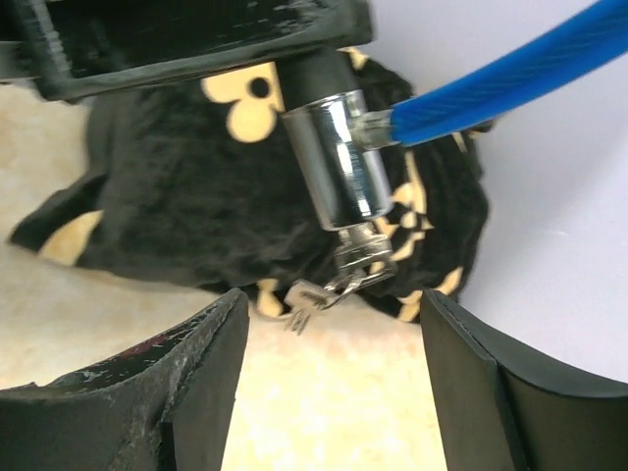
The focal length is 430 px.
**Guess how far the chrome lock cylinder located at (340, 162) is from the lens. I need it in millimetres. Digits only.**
128

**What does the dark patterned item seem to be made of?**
It seems to be made of fabric.

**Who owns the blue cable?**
I can't tell from the photo who owns it.

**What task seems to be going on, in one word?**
Unlocking

